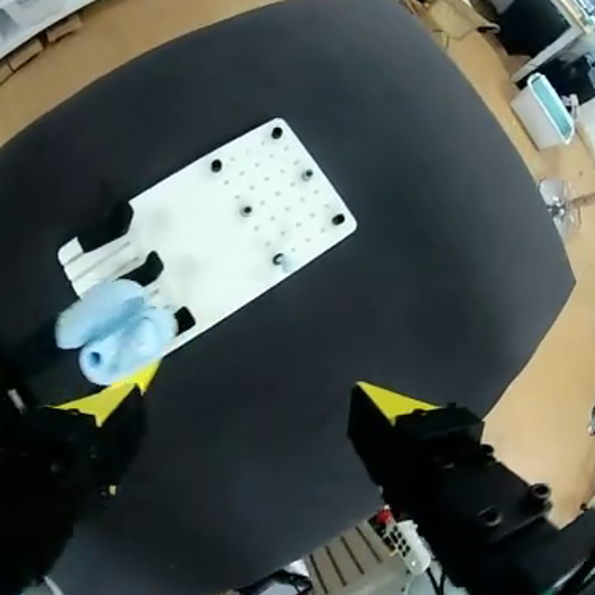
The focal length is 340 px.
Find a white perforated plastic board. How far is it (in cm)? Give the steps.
Location: (240, 225)
Edges: (166, 179), (245, 303)
Apparent size = √((245 - 166)² + (303 - 179)²) = 147 px
Real size ≈ 15.6 cm
Distance = focal length × real size / apparent size = 340 × 15.6 / 147 = 36.1 cm
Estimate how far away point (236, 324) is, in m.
0.343
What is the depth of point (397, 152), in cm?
38.7
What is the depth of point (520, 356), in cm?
38.1
